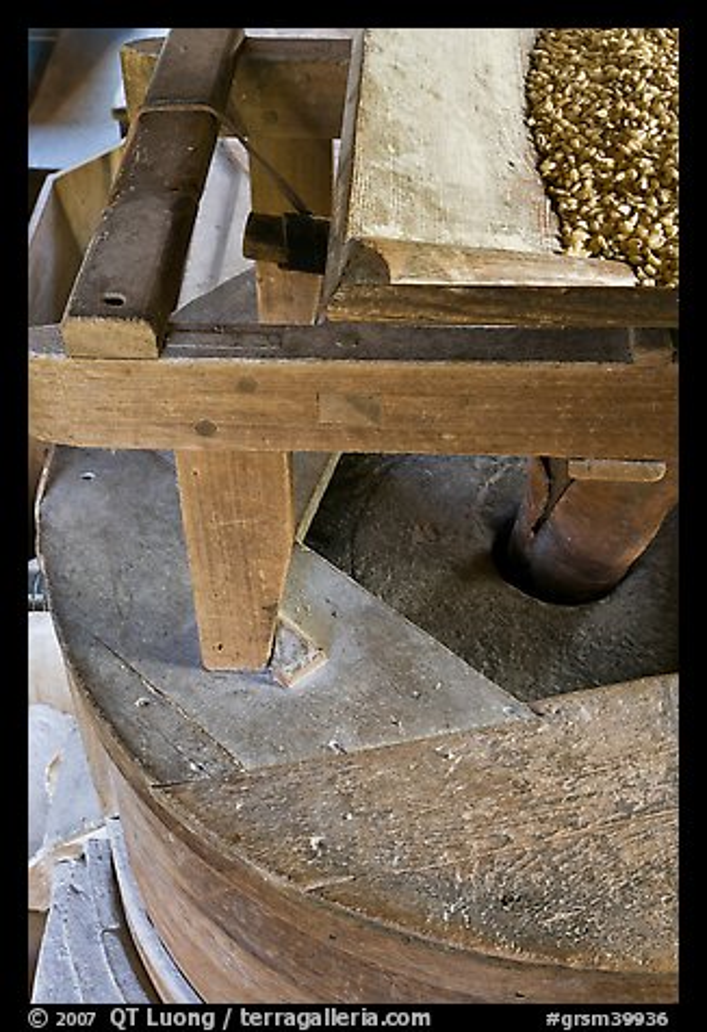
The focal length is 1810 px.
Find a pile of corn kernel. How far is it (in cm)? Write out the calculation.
Location: (610, 142)
Edges: (590, 29), (640, 282)
Span in the image = sqrt((640 - 590)^2 + (282 - 29)^2) = 258 px
Actual span ≈ 20.4 cm
Depth = focal length * actual span / span in the image = 1810 * 20.4 / 258 = 143.1 cm
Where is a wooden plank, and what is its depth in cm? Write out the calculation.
Location: (356, 406)
Edges: (31, 397), (673, 410)
Span in the image = sqrt((673 - 31)^2 + (410 - 397)^2) = 642 px
Actual span ≈ 47.6 cm
Depth = focal length * actual span / span in the image = 1810 * 47.6 / 642 = 134.2 cm
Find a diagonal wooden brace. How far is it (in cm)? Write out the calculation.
Location: (155, 202)
Edges: (103, 354), (211, 29)
Span in the image = sqrt((211 - 103)^2 + (354 - 29)^2) = 342 px
Actual span ≈ 27.0 cm
Depth = focal length * actual span / span in the image = 1810 * 27.0 / 342 = 142.9 cm
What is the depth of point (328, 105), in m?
1.704
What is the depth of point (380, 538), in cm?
181.0
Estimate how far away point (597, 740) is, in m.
1.514
